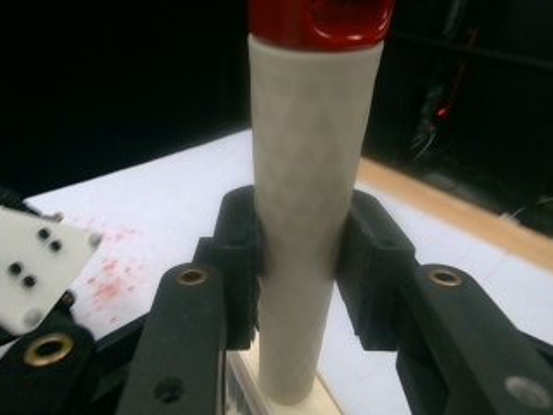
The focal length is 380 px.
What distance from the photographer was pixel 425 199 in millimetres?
500

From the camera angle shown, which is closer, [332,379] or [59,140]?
[332,379]

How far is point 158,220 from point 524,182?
5.590 ft

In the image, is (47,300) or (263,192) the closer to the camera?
(263,192)

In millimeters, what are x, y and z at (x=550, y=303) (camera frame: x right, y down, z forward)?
(243, 85, 338)

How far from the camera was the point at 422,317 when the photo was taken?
0.216 ft

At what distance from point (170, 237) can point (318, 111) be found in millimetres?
325

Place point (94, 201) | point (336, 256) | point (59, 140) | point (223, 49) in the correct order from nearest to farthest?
point (336, 256)
point (94, 201)
point (59, 140)
point (223, 49)

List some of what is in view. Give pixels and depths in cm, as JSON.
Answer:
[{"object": "rigid brush", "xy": [306, 199], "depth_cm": 7.8}]

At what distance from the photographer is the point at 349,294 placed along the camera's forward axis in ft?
0.284

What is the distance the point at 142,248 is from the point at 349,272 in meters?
0.303

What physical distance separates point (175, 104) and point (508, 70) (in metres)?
0.970

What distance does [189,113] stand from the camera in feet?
4.320

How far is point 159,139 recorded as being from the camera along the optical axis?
1274mm

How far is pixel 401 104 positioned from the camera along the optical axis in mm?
1615

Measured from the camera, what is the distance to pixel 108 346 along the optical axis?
0.065 m

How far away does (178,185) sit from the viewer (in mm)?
452

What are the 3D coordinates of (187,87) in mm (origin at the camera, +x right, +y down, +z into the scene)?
(-304, -408, 1267)
